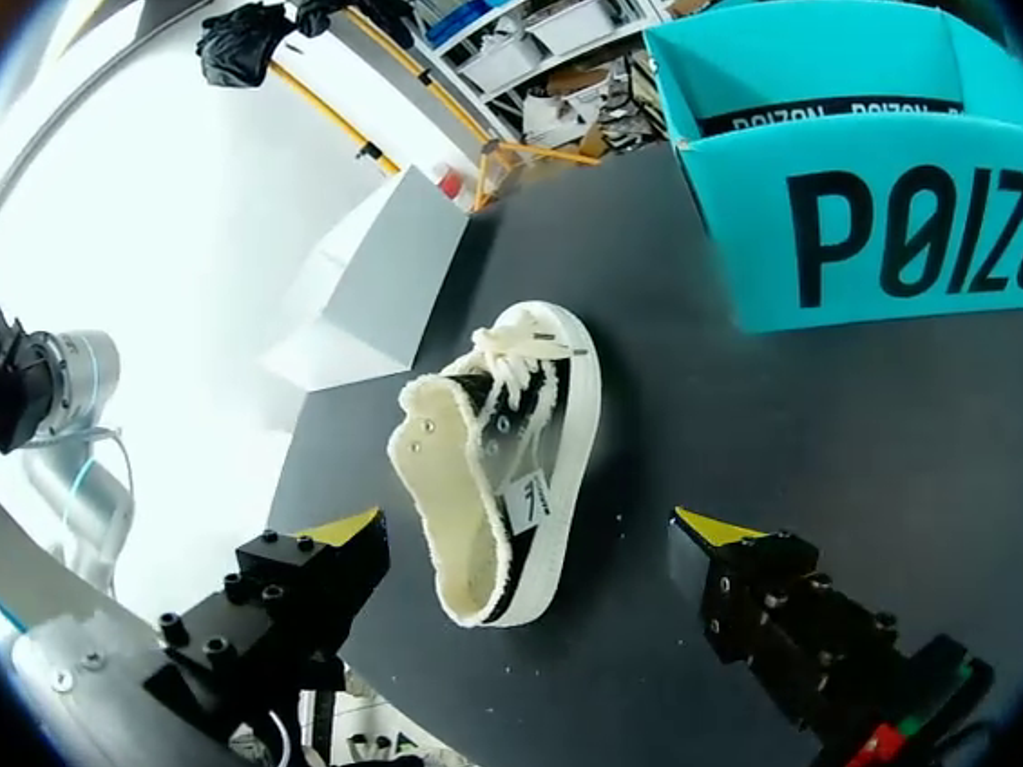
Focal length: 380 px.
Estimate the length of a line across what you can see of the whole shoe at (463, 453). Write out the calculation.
Real size ≈ 13.2 cm
Edge pixels: (392, 436), (580, 483)
Apparent size = √((580 - 392)² + (483 - 436)²) = 194 px
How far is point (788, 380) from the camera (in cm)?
20.8
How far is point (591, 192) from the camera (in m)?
0.429
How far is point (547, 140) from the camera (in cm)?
207.0
